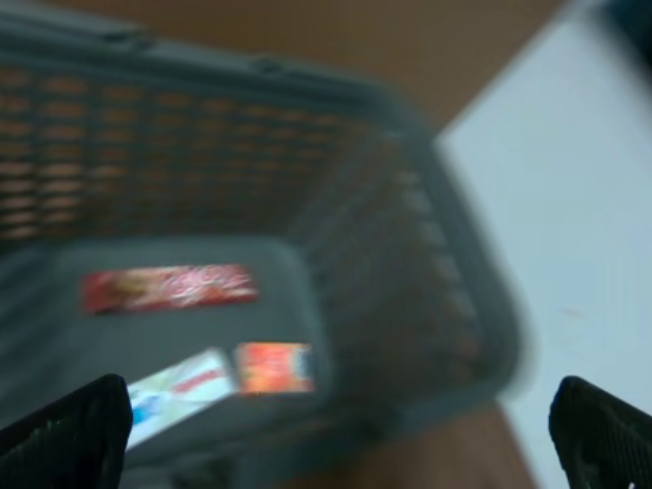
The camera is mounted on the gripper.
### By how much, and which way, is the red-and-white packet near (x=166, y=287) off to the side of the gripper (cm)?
left: 17.9

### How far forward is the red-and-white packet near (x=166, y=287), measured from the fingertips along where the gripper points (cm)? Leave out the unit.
32.4

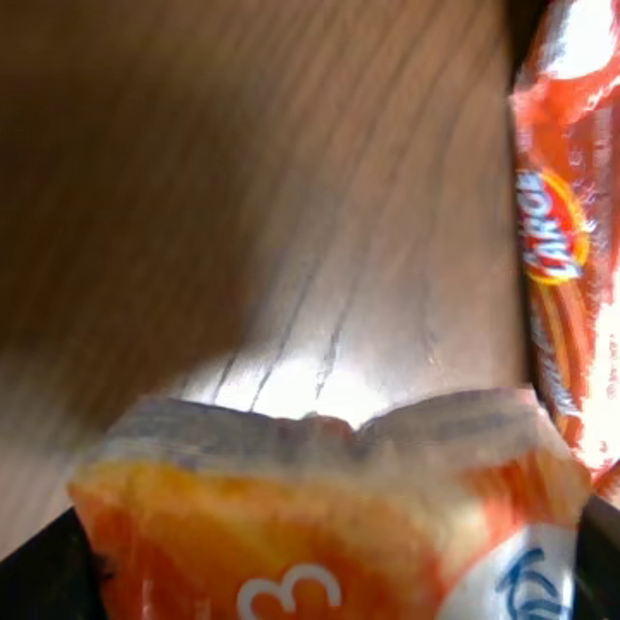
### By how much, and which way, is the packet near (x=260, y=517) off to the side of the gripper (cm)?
left: 0.6

